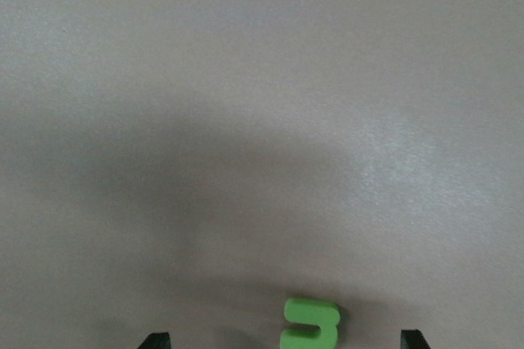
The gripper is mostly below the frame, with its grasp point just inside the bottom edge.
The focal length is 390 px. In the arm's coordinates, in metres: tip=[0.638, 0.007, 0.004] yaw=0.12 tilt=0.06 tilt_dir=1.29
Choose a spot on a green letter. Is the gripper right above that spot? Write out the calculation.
Green letter: at (330, 333)
Spot straight below the gripper: (286, 334)
Error right in the image ≈ 0.018 m
Error up in the image ≈ 0.000 m
Image right, in the arm's axes = (cos(yaw), sin(yaw)) = (cos(0.12), sin(0.12)) = (0.993, 0.120)
Image up, in the arm's axes = (-sin(yaw), cos(yaw)) = (-0.120, 0.993)
Move = error right × image right + error up × image up = 0.018 × (0.993, 0.120) + 0.000 × (-0.120, 0.993) = (0.018, 0.002) m
Target = tip + move = (0.638, 0.007) + (0.018, 0.002) = (0.656, 0.009) m
Distance to move = √(0.018² + 0.002²) = 0.018 m
Lined up (within 0.02 m)? 0.018 < 0.02, so yes
